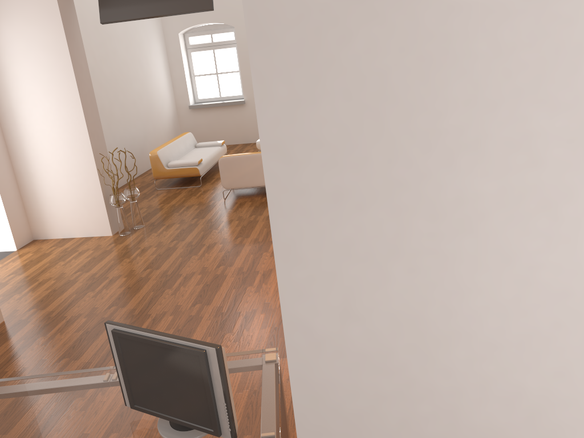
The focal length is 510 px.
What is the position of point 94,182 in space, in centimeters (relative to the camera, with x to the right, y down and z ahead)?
(-246, -46, 631)

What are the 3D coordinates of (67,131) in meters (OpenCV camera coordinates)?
(-2.73, -1.06, 6.13)

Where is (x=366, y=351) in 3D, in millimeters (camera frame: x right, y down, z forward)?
(150, 265, 1016)

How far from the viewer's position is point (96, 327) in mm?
4262

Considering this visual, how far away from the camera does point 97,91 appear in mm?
8499

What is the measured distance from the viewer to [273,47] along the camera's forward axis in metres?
0.84

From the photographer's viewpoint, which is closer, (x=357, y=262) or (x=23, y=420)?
(x=357, y=262)

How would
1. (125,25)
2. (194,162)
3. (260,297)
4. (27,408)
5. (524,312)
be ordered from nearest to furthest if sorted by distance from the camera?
(524,312), (27,408), (260,297), (194,162), (125,25)

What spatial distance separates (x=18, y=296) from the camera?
502cm

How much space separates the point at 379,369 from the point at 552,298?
0.35m

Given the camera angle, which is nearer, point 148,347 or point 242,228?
point 148,347

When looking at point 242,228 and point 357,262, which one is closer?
point 357,262

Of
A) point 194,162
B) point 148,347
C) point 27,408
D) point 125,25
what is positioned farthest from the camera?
point 125,25

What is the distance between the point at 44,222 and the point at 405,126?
6.68 m

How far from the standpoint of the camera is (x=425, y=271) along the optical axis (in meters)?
0.94

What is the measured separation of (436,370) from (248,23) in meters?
0.74

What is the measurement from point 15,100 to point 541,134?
21.6ft

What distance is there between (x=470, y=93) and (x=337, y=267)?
15.2 inches

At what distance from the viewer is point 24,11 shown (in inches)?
225

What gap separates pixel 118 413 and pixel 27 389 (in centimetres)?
53

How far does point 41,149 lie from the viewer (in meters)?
6.26

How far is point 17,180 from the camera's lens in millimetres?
6443

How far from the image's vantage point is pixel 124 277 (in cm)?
521
